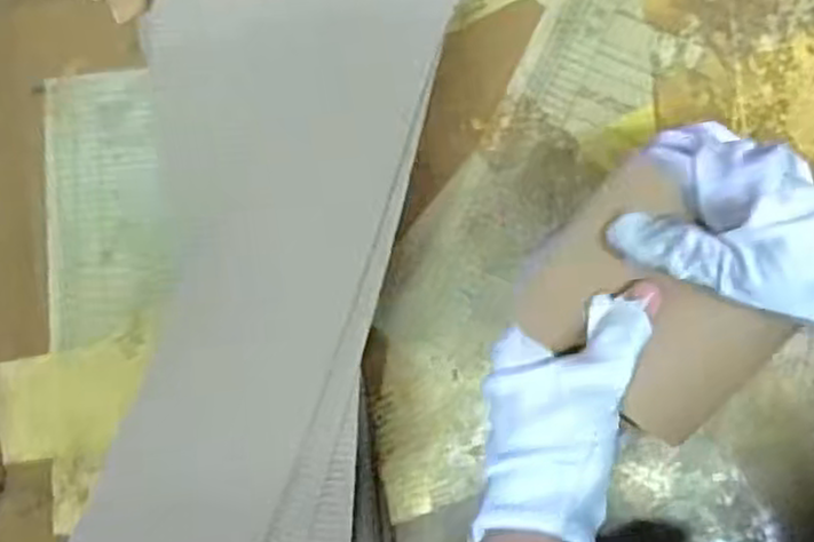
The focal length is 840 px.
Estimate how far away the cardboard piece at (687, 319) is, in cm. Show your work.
Opposite edges: (566, 222), (742, 388)
Real size ~ 11.3 cm
Size in pixels = sqrt((742 - 566)**2 + (388 - 222)**2) = 242 px
Distance from the camera = focal length * real size / size in pixels = 840 * 11.3 / 242 = 39.2 cm
